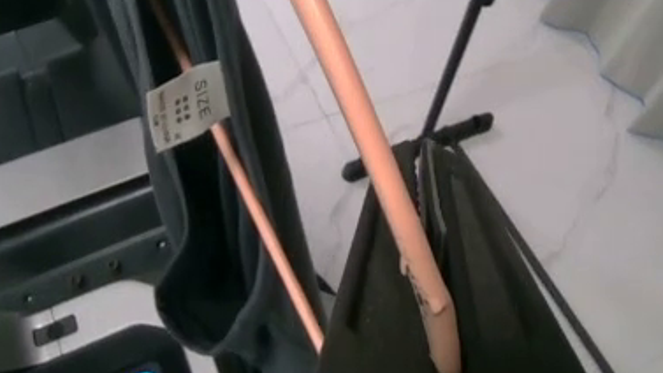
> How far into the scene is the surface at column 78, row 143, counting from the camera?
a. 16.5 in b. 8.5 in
a.
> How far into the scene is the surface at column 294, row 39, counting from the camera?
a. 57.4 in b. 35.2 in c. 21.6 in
a.
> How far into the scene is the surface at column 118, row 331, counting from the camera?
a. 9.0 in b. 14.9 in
b.
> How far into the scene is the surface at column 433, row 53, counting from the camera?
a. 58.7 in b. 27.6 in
a.
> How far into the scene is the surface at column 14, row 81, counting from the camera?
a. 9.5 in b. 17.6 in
b.
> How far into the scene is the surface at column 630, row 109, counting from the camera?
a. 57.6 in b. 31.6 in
a.
